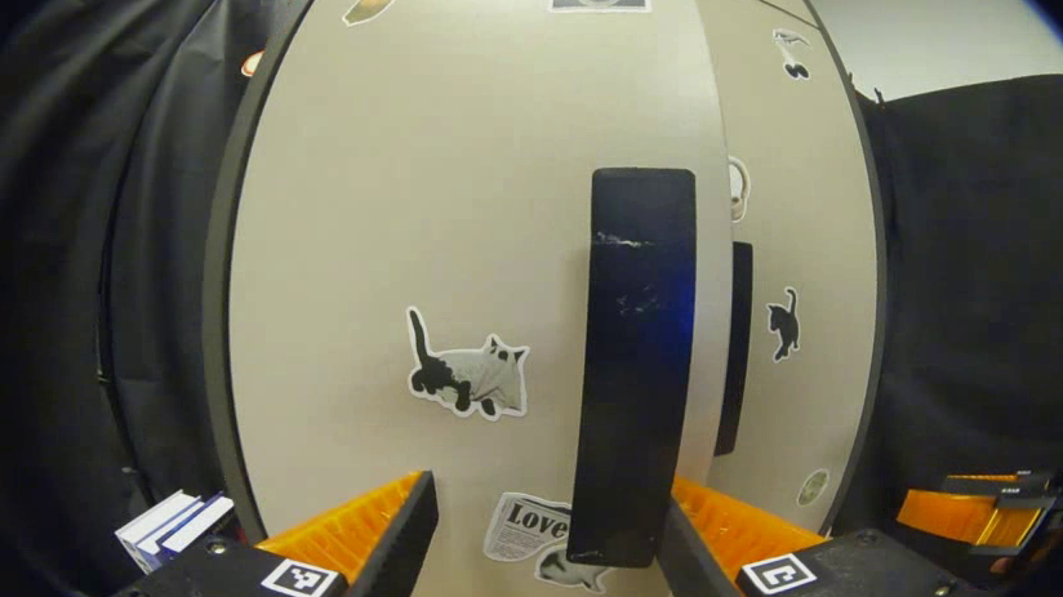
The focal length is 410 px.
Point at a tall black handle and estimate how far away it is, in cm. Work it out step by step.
Pixel: (635, 368)
Edge pixels: (584, 364), (687, 371)
Size in pixels = √((687 - 584)² + (371 - 364)²) = 103 px
Actual size ≈ 3.0 cm
Depth = focal length × actual size / size in pixels = 410 × 3.0 / 103 = 11.9 cm
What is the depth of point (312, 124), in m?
0.168
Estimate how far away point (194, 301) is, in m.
0.472
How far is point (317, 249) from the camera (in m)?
0.163
